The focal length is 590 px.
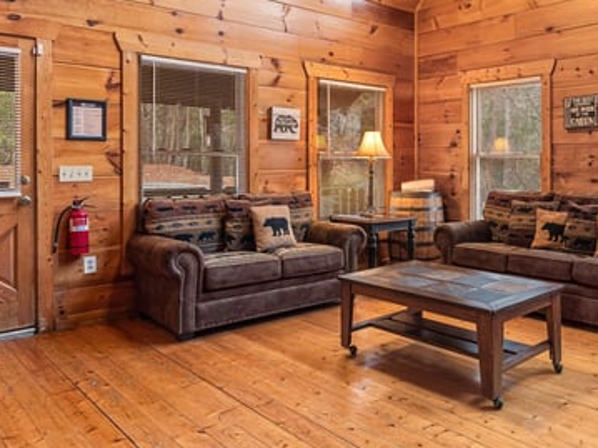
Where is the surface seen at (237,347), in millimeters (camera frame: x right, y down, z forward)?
(-334, 746, 3954)

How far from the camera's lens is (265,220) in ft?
15.7

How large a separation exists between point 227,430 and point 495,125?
386cm

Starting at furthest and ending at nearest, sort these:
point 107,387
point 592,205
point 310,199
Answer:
1. point 310,199
2. point 592,205
3. point 107,387

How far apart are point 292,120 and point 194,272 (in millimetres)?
1894

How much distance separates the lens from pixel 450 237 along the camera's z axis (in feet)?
15.5

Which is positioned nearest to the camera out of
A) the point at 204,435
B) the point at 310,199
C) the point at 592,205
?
the point at 204,435

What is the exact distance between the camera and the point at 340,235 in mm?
4832

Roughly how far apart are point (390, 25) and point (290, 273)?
3000 millimetres

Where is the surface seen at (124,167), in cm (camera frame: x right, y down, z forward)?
(-122, -44, 475)

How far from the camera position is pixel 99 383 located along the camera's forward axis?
11.5 ft

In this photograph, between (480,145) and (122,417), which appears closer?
(122,417)

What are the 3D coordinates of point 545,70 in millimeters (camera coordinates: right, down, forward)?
(2158, -1350, 4775)

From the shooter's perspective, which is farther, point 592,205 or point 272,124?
point 272,124

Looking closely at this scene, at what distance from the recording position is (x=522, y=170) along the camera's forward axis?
5189 mm

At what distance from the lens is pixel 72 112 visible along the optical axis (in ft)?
14.8

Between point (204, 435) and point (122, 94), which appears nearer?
point (204, 435)

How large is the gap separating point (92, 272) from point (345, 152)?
240cm

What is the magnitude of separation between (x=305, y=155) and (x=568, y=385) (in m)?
3.31

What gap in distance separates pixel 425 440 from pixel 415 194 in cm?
333

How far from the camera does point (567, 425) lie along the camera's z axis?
247 centimetres

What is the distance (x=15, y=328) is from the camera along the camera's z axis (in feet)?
14.8

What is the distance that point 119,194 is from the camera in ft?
15.6
